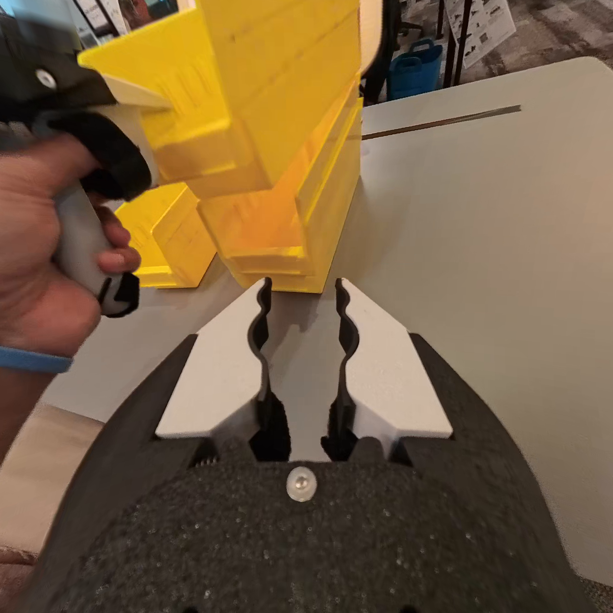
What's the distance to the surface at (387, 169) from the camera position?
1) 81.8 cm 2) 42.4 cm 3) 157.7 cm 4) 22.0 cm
2) 42.4 cm
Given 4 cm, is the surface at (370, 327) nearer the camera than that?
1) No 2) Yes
1) No
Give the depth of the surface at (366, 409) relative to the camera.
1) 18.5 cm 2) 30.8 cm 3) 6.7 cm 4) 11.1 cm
3) 6.7 cm
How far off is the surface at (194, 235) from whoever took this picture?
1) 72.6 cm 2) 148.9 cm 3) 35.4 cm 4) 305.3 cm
3) 35.4 cm
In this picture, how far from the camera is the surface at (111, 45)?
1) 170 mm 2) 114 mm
1) 170 mm
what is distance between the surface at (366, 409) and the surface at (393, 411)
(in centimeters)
0.7 cm
